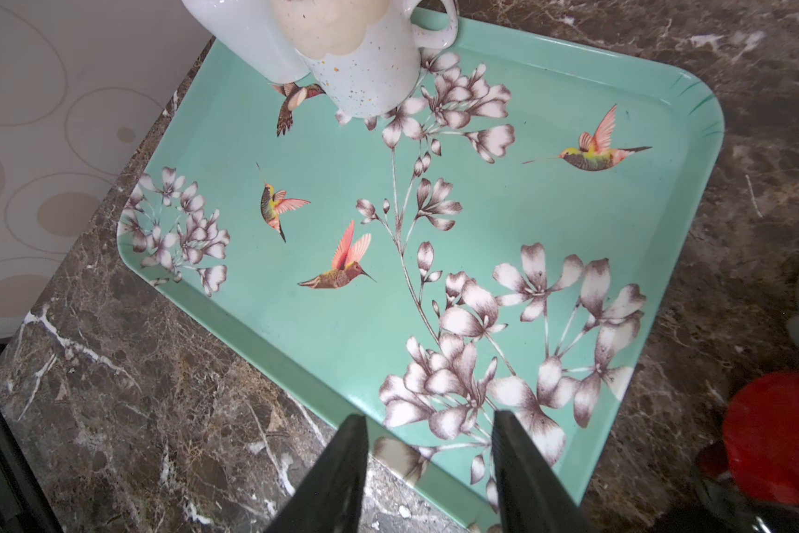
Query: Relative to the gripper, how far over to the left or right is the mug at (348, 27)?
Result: 2.0 inches to the left.
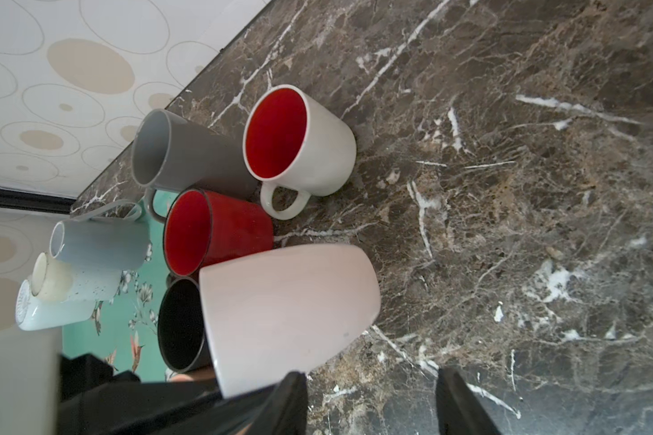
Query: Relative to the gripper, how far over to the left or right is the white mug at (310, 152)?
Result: 2.0 inches to the left.
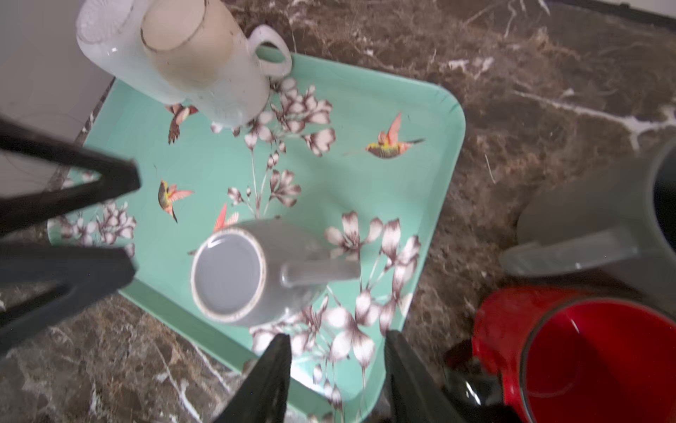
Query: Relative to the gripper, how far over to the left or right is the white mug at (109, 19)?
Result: 8.8 inches to the left.
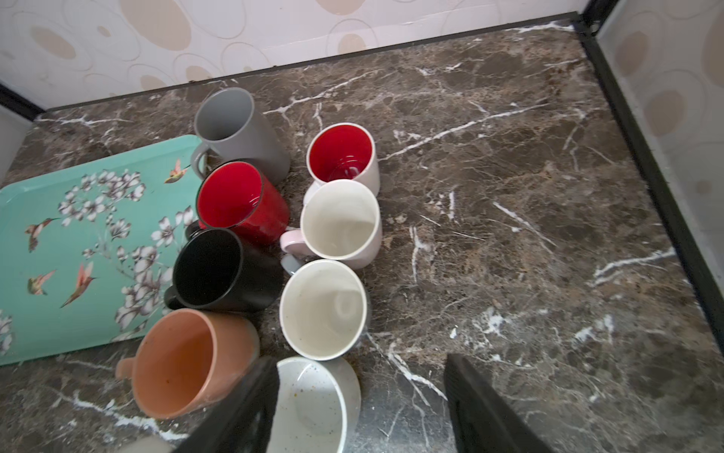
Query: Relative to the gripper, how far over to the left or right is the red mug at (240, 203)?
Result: 6.8 inches to the left.
